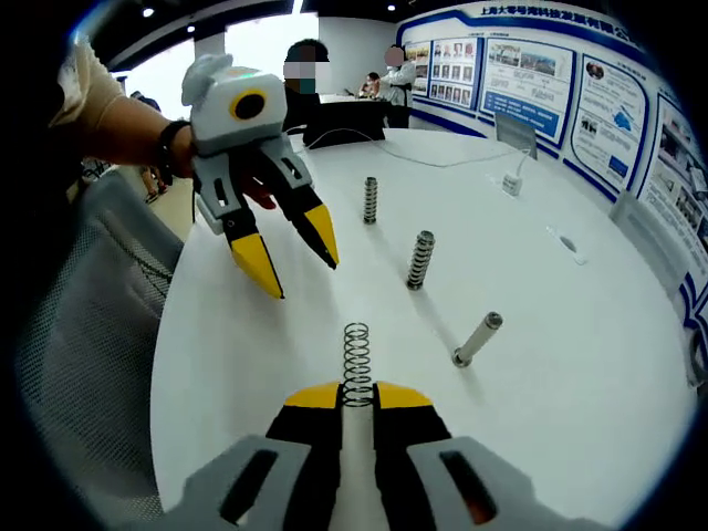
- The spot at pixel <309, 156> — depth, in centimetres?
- That's 47.0 cm.
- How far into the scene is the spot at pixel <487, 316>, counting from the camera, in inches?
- Around 4.9 in.
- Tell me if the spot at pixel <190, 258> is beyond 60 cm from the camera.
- nope
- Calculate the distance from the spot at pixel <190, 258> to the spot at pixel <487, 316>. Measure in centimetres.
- My estimate is 31.0 cm.
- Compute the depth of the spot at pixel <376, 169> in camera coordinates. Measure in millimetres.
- Roughly 413 mm from the viewpoint.
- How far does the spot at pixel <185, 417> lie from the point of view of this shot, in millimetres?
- Roughly 114 mm from the viewpoint.
